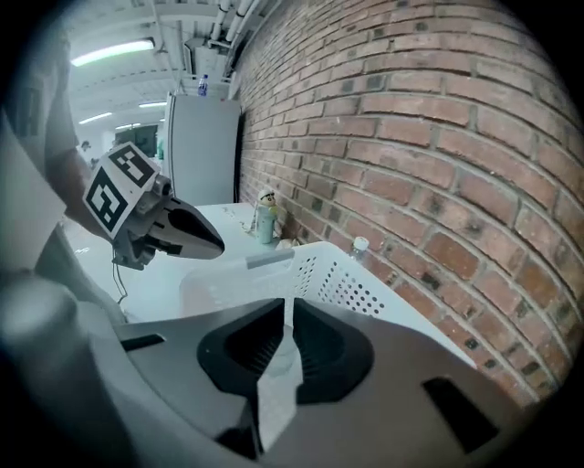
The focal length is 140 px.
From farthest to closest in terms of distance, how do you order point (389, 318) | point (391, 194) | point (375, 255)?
point (375, 255) → point (391, 194) → point (389, 318)

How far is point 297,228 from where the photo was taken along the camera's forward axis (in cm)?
53.2

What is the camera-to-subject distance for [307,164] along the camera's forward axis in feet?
1.43

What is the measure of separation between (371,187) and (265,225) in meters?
0.40

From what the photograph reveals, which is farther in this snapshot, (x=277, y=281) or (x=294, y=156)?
(x=294, y=156)

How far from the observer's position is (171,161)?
2.457 feet

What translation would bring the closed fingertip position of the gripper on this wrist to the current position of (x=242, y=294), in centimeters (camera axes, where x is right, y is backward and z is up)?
(-7.1, -9.3, -4.5)

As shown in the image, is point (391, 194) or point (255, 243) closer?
point (391, 194)

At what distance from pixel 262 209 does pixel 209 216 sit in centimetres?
43.4

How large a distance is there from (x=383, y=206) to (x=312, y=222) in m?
0.24

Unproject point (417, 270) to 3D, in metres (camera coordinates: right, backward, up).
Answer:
(0.247, -0.211, -0.074)

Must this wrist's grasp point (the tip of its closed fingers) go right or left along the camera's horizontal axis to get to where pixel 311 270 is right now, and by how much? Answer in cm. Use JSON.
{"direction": "right", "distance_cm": 4.8}

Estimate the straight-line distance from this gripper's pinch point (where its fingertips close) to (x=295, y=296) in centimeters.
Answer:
20.3

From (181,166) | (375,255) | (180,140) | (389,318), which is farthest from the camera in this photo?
(181,166)

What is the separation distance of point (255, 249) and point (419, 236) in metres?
0.52

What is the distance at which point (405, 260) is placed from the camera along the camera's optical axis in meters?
0.23

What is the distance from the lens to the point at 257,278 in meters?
0.20

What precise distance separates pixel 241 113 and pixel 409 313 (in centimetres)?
163.3

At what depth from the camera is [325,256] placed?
26.7 centimetres

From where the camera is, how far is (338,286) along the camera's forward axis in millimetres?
253

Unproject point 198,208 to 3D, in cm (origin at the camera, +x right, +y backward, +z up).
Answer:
(-61.3, -79.8, 15.5)

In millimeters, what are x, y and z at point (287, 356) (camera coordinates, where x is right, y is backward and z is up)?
(-9, -242, -273)

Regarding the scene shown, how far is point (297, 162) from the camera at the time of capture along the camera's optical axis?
477 millimetres

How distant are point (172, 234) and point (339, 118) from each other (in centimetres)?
44.0

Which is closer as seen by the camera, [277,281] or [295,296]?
[277,281]

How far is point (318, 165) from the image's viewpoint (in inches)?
15.46

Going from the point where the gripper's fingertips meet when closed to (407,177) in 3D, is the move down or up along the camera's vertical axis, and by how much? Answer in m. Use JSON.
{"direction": "up", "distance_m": 0.157}
